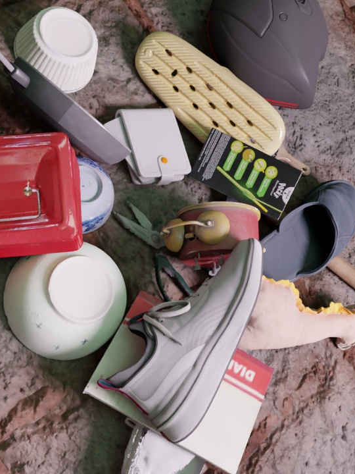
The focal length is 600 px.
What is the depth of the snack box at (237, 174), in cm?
89.7
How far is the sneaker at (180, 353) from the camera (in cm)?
72.7
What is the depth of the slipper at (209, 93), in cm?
93.6
